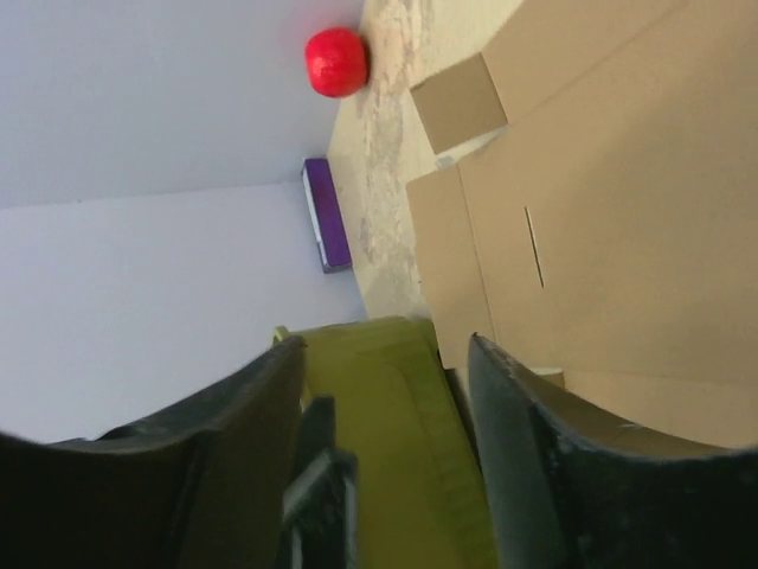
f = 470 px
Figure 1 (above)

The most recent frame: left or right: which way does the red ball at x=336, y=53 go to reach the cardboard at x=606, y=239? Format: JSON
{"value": "right"}
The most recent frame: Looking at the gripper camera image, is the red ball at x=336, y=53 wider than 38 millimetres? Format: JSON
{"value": true}
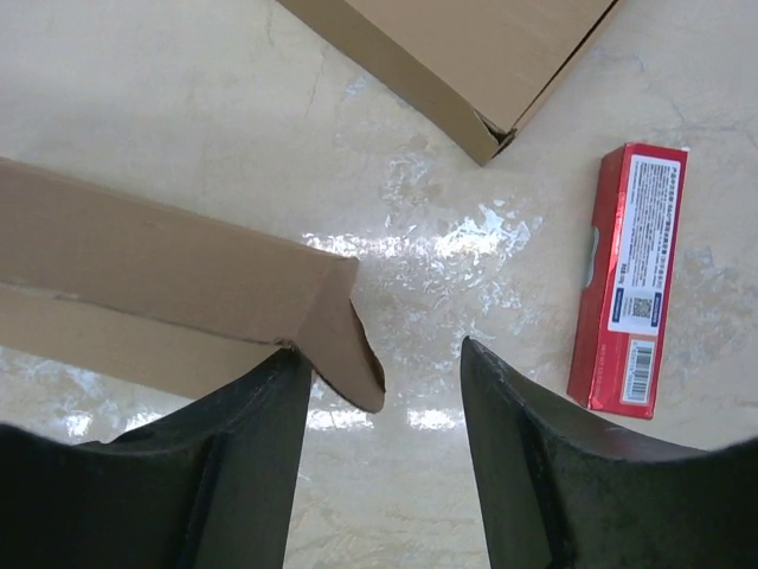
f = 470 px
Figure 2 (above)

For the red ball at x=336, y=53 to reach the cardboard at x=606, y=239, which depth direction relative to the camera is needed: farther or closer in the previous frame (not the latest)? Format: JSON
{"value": "closer"}
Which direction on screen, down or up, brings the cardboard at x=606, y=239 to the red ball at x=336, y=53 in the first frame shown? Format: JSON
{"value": "up"}
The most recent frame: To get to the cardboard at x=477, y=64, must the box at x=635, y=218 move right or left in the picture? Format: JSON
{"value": "left"}
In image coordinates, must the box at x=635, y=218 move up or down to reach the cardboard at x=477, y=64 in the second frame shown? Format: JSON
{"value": "up"}
